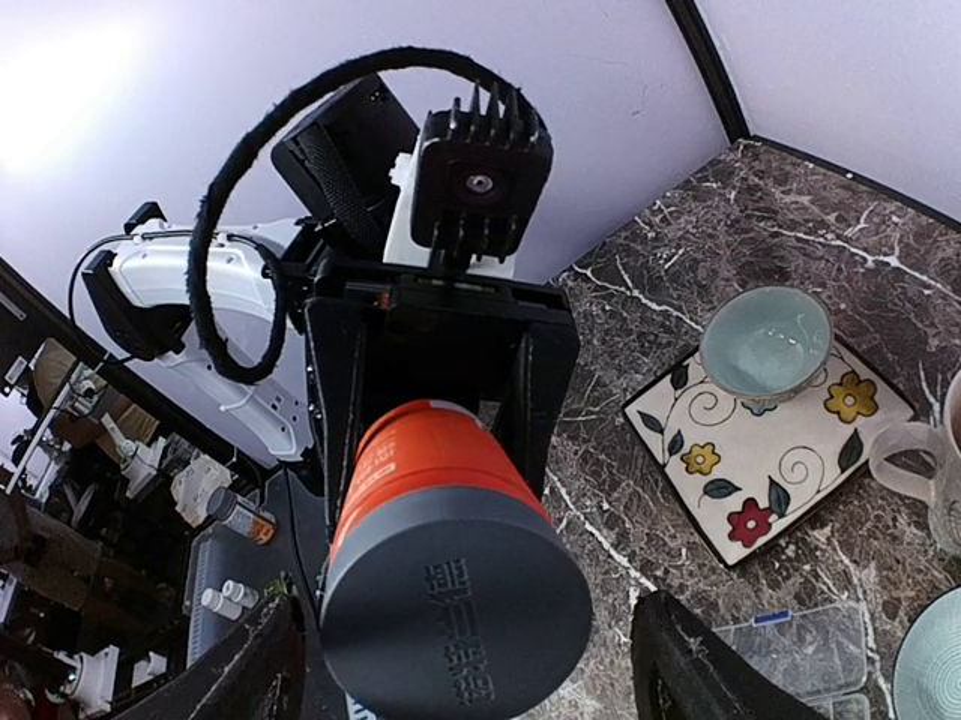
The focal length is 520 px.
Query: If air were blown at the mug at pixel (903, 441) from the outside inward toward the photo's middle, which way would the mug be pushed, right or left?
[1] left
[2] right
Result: [1]
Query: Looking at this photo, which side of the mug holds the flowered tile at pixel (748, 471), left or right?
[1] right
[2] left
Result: [2]
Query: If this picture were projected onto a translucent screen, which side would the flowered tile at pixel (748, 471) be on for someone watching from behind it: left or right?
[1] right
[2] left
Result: [2]
